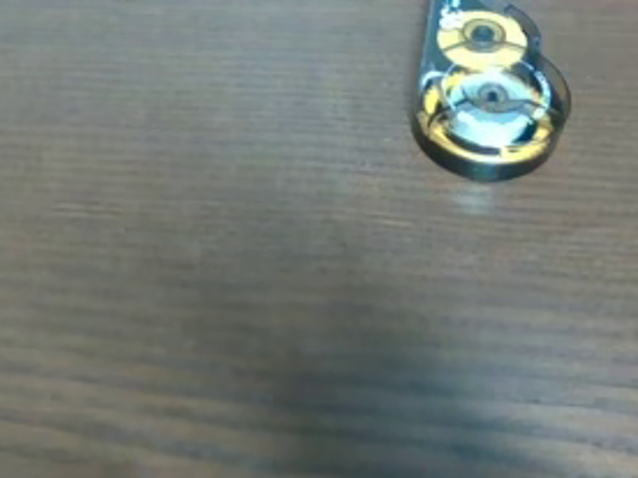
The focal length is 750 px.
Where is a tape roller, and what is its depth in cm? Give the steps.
Pixel: (491, 88)
Edge pixels: (421, 57), (562, 80)
Size in the image = √((562 − 421)² + (80 − 57)²) = 143 px
Physical size ≈ 4.5 cm
Depth = focal length × physical size / size in the image = 750 × 4.5 / 143 = 23.6 cm
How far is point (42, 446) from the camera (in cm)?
19.1
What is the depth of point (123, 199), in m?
0.229
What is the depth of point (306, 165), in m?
0.234
